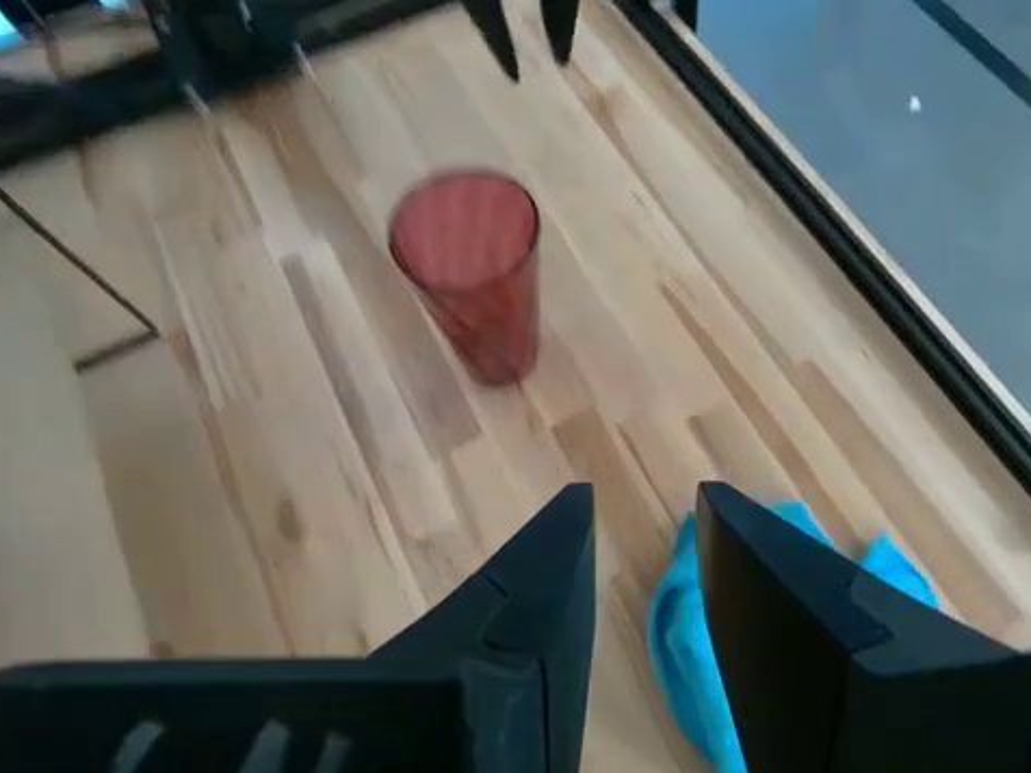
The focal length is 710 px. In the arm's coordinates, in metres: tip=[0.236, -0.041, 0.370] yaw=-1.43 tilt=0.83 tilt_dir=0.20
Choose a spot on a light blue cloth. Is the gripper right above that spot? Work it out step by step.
Light blue cloth: pixel (676, 626)
Spot straight below the gripper: (636, 689)
Gap right in the image ≈ 0.025 m
Gap up in the image ≈ 0.034 m
Image right, in the arm's axes = (cos(yaw), sin(yaw)) = (cos(-1.43), sin(-1.43)) = (0.140, -0.990)
Image up, in the arm's axes = (-sin(yaw), cos(yaw)) = (0.990, 0.140)
Move = gap right × image right + gap up × image up = 0.025 × (0.140, -0.990) + 0.034 × (0.990, 0.140) = (0.037, -0.020) m
Target = tip + move = (0.236, -0.041) + (0.037, -0.020) = (0.273, -0.061) m
Length of the move = √(0.037² + (-0.020)²) = 0.042 m
Lined up (within 0.02 m)? 0.042 ≥ 0.02, so no
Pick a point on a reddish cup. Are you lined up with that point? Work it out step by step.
Reddish cup: pixel (466, 219)
Spot straight below the gripper: (636, 689)
Gap right in the image ≈ -0.103 m
Gap up in the image ≈ 0.271 m
Image right, in the arm's axes = (cos(yaw), sin(yaw)) = (cos(-1.43), sin(-1.43)) = (0.140, -0.990)
Image up, in the arm's axes = (-sin(yaw), cos(yaw)) = (0.990, 0.140)
Move = gap right × image right + gap up × image up = -0.103 × (0.140, -0.990) + 0.271 × (0.990, 0.140) = (0.254, 0.140) m
Target = tip + move = (0.236, -0.041) + (0.254, 0.140) = (0.490, 0.099) m
Length of the move = √(0.254² + 0.140²) = 0.290 m
Lined up (within 0.02 m)? 0.290 ≥ 0.02, so no
